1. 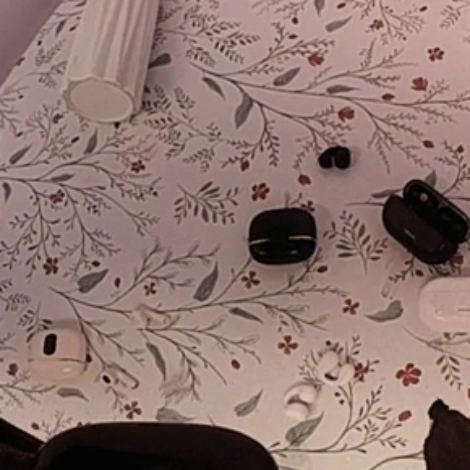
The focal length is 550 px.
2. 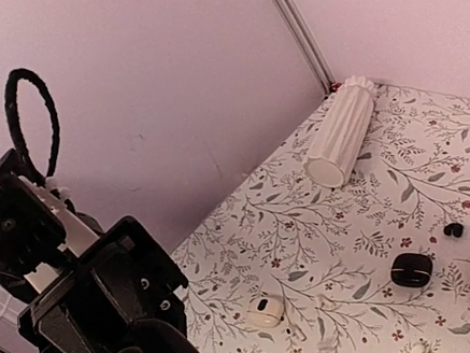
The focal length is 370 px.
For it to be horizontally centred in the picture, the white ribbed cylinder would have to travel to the left.
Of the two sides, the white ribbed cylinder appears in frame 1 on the left.
